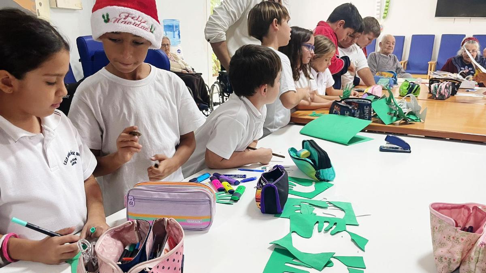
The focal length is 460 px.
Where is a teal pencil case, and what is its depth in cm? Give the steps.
Location: (314, 161)
Endpoints: (292, 147), (333, 178)
Span in pixels = √((333 - 292)² + (178 - 147)²) = 51 px
Actual span ≈ 15.7 cm
Depth = focal length × actual span / span in pixels = 460 × 15.7 / 51 = 141.6 cm
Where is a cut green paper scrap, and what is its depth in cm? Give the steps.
Location: (318, 203)
Endpoints: (285, 205), (354, 213)
Span in pixels = √((354 - 285)² + (213 - 205)²) = 69 px
Actual span ≈ 18.2 cm
Depth = focal length × actual span / span in pixels = 460 × 18.2 / 69 = 121.3 cm
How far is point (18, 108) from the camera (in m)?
1.01
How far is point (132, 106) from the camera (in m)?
1.31
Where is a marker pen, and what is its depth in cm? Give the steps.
Location: (35, 227)
Endpoints: (11, 219), (61, 235)
Span in pixels = √((61 - 11)² + (235 - 219)²) = 52 px
Actual span ≈ 10.6 cm
Depth = focal length × actual span / span in pixels = 460 × 10.6 / 52 = 93.8 cm
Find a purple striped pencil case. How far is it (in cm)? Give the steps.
Location: (172, 203)
Endpoints: (124, 199), (215, 207)
Span in pixels = √((215 - 124)² + (207 - 199)²) = 91 px
Actual span ≈ 21.4 cm
Depth = focal length × actual span / span in pixels = 460 × 21.4 / 91 = 108.2 cm
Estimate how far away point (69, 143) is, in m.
1.13
